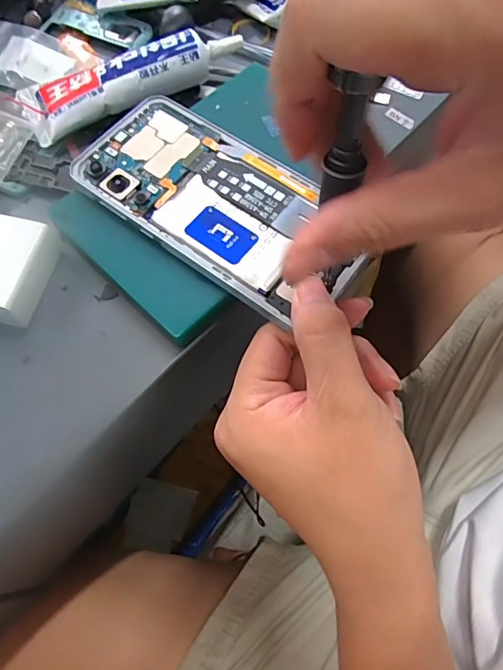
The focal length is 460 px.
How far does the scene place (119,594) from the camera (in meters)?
0.374

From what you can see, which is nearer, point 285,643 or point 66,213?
point 66,213

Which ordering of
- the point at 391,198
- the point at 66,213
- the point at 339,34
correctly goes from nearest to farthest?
the point at 339,34
the point at 391,198
the point at 66,213

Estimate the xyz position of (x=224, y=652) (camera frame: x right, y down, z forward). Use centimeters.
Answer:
(-2.0, 24.2, 35.2)

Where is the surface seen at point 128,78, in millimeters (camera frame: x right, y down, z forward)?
(-73, -153, 275)

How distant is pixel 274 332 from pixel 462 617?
0.844 feet

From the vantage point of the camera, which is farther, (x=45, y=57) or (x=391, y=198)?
(x=45, y=57)

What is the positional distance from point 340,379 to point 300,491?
0.049 meters

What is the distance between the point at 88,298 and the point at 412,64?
19.1 cm

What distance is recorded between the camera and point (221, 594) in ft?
1.282

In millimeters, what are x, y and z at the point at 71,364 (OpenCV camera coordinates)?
(-92, 15, 236)

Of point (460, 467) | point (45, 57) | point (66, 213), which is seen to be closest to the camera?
point (66, 213)

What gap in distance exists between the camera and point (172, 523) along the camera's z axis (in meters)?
0.667

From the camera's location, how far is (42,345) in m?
0.239

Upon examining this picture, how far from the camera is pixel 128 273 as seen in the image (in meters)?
0.237

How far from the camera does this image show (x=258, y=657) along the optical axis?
1.149ft

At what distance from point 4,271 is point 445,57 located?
20.9 centimetres

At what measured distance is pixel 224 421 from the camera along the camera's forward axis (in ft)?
0.687

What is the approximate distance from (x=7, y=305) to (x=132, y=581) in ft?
0.898

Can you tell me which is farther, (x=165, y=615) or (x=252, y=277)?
(x=165, y=615)

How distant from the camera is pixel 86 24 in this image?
0.329 m

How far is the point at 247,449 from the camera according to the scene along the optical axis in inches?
7.85

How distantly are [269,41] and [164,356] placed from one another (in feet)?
0.814
